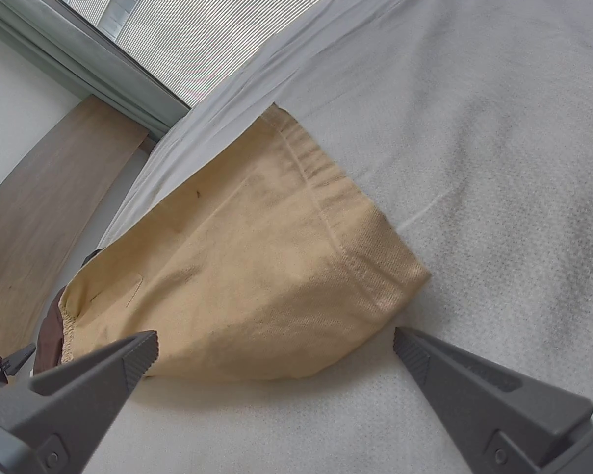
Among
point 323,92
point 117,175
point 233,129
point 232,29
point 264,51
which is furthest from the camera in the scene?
point 117,175

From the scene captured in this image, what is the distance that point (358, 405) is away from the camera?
0.092 m

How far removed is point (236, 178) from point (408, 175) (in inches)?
6.79

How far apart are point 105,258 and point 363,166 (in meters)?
0.343

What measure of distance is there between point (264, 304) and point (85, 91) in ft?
5.053

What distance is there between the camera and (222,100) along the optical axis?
0.615 meters

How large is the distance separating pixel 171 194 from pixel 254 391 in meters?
0.234

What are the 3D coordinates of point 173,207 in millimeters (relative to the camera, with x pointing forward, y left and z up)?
(278, 145, 33)

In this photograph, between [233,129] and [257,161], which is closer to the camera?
[257,161]

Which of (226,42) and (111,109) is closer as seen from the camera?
(226,42)

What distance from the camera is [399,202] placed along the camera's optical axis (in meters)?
0.122

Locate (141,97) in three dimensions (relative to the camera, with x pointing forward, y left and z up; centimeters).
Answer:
(99.1, 75.6, 66.9)

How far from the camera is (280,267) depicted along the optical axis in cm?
11.2

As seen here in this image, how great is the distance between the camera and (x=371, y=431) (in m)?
0.084

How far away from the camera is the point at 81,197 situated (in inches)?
32.99

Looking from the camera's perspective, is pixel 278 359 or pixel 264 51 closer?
pixel 278 359

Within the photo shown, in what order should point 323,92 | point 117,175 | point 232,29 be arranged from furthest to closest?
point 117,175 > point 232,29 > point 323,92

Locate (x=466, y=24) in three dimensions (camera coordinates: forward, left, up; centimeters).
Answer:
(14.2, -14.4, 16.5)

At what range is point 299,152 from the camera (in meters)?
0.191

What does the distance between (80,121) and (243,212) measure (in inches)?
51.64

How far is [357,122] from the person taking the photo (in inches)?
6.92

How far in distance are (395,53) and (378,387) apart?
249 mm

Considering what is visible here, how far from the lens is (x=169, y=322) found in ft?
0.483
